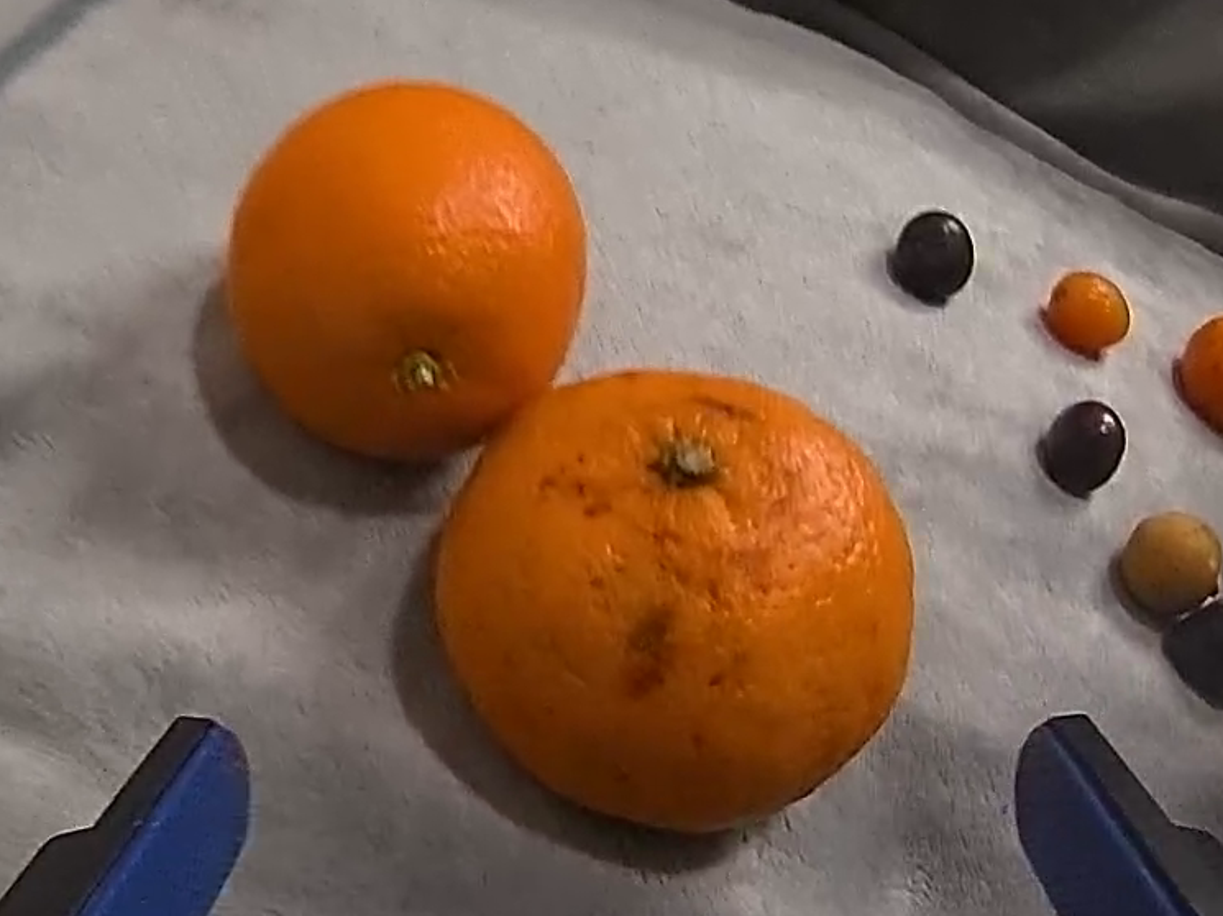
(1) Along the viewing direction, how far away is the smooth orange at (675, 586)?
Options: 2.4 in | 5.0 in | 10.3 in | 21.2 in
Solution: 5.0 in
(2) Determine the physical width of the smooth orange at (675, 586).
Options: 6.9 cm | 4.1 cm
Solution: 6.9 cm
